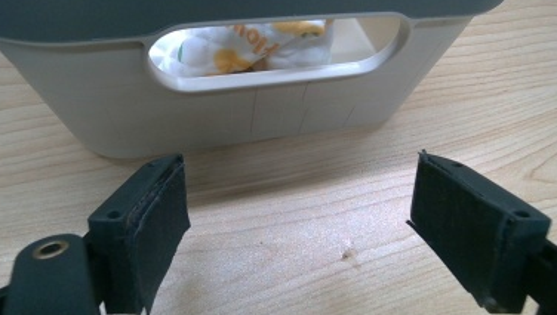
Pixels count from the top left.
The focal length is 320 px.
How far does the camera sit from the point at column 230, row 309? No need to be exact. Answer: 123 millimeters.
How far do you reckon the point at column 480, row 235 is from the point at column 467, row 169? No need to be exact. Answer: 20 millimeters.
What depth does the camera see the point at column 474, row 224 at? No need to be exact. Answer: 76 millimeters.
Out of the point at column 317, row 130 and the point at column 467, row 169, which is closer in? Answer: The point at column 467, row 169.
